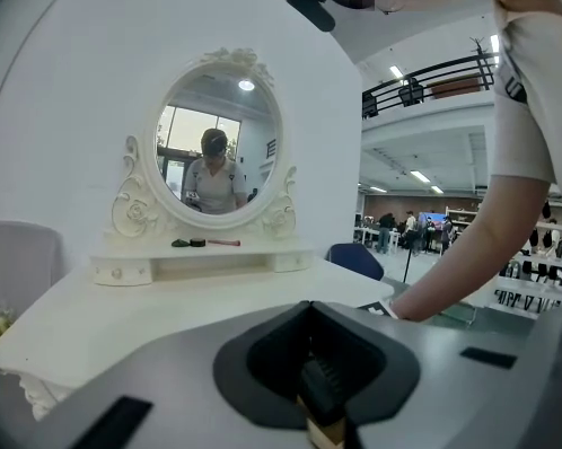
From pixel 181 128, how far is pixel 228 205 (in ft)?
1.040

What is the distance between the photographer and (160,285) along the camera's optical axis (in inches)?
17.31

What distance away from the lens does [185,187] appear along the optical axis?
1.772ft

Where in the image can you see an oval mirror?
(220,159)

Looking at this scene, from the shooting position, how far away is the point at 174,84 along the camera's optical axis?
427 millimetres

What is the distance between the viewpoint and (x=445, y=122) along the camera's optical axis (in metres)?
1.451

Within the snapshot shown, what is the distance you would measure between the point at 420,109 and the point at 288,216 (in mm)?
2547

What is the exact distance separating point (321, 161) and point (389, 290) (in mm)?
663

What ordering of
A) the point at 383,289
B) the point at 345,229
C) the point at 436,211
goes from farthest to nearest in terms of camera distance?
the point at 436,211, the point at 345,229, the point at 383,289

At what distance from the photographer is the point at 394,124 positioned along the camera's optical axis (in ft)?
6.688

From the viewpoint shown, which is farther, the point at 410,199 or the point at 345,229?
the point at 410,199

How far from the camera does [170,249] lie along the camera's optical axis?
18.20 inches

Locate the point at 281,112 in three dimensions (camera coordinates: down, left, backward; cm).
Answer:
(-46.7, 1.0, -63.3)

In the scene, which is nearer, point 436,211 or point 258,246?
point 258,246

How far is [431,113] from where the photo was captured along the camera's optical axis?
147.0 cm

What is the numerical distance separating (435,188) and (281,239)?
17.100 feet

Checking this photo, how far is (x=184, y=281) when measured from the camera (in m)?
0.493

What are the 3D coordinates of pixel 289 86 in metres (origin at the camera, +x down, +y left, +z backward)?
(-0.632, -0.018, -0.649)
